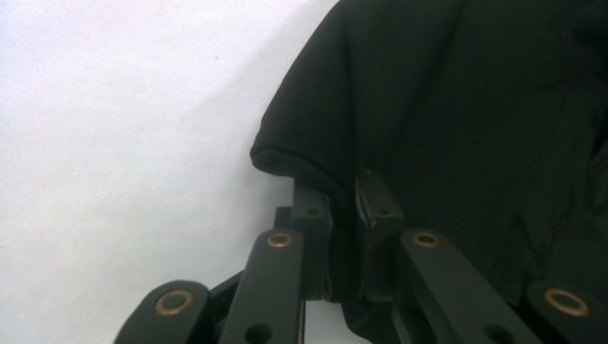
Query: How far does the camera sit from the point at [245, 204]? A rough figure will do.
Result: 11cm
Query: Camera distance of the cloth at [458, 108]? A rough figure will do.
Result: 12cm
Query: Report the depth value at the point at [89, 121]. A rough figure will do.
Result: 10cm
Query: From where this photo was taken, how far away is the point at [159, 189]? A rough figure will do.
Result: 11cm
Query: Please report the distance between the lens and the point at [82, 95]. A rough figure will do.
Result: 10cm
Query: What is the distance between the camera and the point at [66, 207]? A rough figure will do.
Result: 10cm
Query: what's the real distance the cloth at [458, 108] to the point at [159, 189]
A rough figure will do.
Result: 12cm
